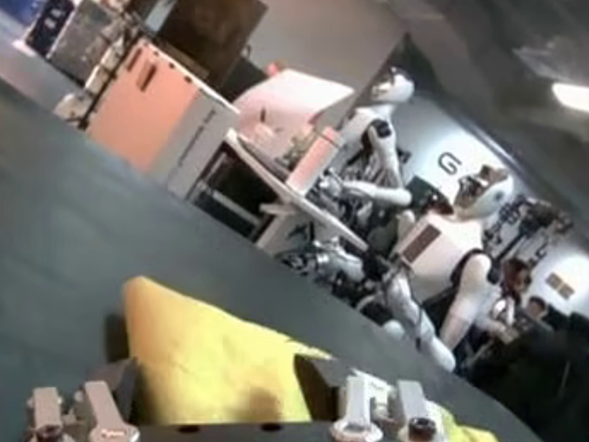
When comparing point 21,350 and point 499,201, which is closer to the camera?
point 21,350

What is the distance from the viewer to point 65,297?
255 mm

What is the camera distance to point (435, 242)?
2.19 m

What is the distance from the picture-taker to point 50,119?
0.50 metres

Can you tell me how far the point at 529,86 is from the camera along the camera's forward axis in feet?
22.83

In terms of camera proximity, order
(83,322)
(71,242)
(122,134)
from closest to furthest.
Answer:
1. (83,322)
2. (71,242)
3. (122,134)

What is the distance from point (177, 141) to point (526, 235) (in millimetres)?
2014

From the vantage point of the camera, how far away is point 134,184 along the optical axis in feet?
1.66

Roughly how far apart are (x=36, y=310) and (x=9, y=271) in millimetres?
27

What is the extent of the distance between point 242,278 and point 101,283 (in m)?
0.21

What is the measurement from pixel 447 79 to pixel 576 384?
4690 mm

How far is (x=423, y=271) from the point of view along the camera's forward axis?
2.16 m

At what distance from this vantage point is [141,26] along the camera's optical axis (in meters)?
2.94

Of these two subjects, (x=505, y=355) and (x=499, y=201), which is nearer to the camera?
(x=499, y=201)

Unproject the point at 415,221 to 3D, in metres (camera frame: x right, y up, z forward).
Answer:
(0.468, -0.006, 2.370)

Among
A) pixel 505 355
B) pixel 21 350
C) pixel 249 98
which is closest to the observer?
pixel 21 350

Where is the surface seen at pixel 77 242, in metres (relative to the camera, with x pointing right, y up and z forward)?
(-0.128, -0.012, 0.315)

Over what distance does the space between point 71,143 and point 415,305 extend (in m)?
1.55

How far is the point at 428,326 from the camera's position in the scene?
1.92 m

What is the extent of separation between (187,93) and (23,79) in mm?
3632

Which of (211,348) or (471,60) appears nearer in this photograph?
(211,348)

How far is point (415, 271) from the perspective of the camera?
2.17m

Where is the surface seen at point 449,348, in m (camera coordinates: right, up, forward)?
(0.526, -0.446, 2.063)
